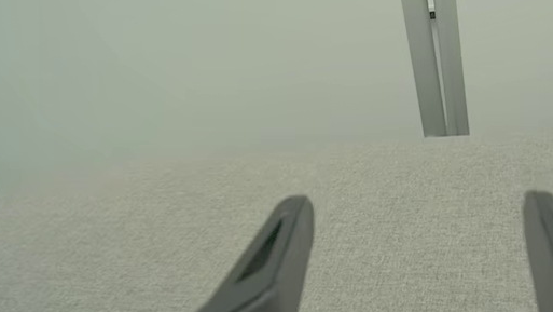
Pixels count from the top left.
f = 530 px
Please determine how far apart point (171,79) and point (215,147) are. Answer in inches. ~5.5 inches.
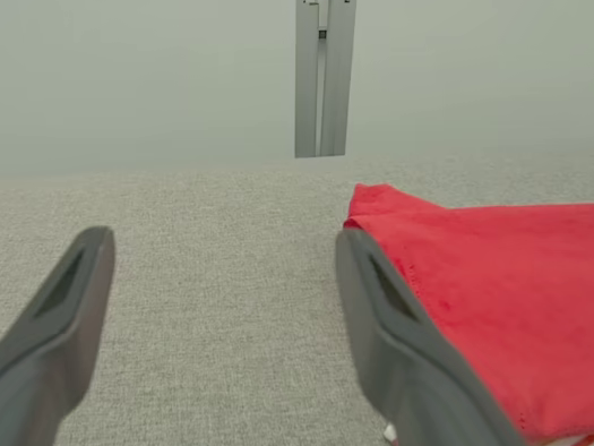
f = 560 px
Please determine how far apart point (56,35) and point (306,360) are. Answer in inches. ~24.9 inches.
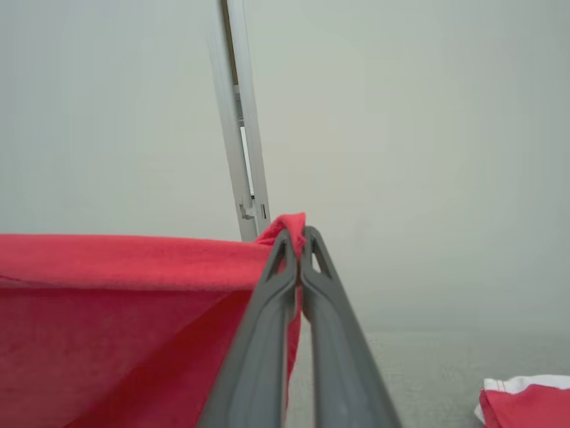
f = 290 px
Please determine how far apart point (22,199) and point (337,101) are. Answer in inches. ~33.6 inches.
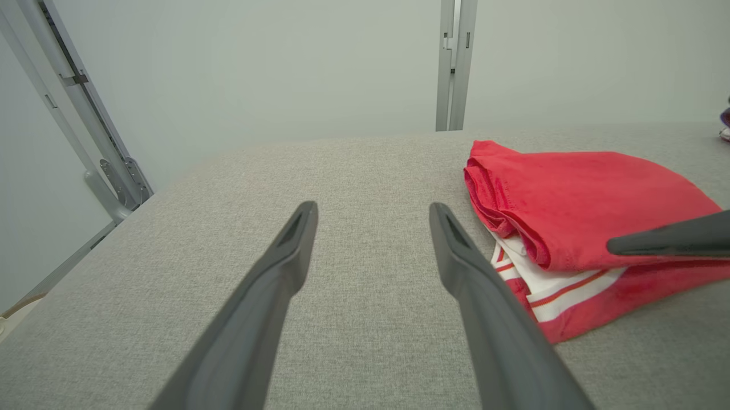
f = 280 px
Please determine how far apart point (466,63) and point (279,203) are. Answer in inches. ~24.6 inches.
